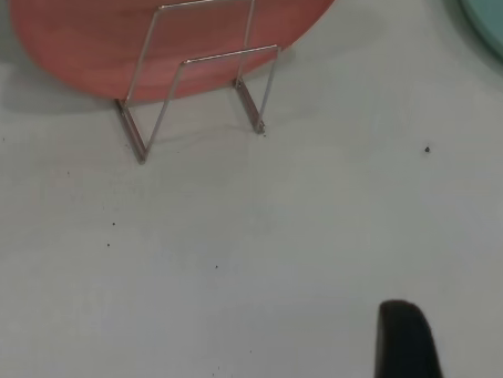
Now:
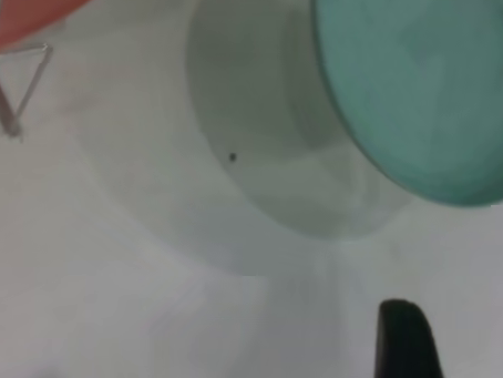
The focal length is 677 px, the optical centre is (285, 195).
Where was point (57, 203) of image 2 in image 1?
[289, 180]
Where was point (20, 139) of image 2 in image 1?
[264, 134]
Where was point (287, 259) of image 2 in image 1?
[481, 236]
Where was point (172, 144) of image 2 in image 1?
[376, 140]
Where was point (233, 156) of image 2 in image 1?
[427, 149]
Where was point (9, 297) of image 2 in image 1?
[256, 243]
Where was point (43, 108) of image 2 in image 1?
[280, 114]
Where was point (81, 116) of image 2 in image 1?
[306, 120]
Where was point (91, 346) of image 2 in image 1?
[314, 285]
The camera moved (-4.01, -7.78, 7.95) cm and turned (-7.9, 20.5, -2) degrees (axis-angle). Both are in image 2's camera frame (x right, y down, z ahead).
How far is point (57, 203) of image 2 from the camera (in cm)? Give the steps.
Same point in image 1: (289, 180)
Lens distortion: small
With the camera's turn undone = (289, 180) rotated by (7.9, -20.5, 2) degrees = (37, 76)
Parallax in y = 76 - 203 = -127 px
Pixels from centre = 76 - 195 = -119 px
Depth = (focal length × move down - pixels from centre × move ahead) / parallax = (677 × (-7.78) - (-119) × 7.95) / (-127) = (-5267.06 - (-946.05)) / (-127) = -4321.01 / (-127) = 34.0 cm
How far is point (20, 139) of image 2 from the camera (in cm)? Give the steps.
Same point in image 1: (264, 134)
Lens distortion: small
With the camera's turn undone = (264, 134) rotated by (7.9, -20.5, 2) degrees = (8, 23)
Parallax in y = 23 - 139 = -116 px
Pixels from centre = 23 - 195 = -172 px
Depth = (focal length × move down - pixels from centre × move ahead) / parallax = (677 × (-7.78) - (-172) × 7.95) / (-116) = (-5267.06 - (-1367.4)) / (-116) = -3899.66 / (-116) = 33.6 cm
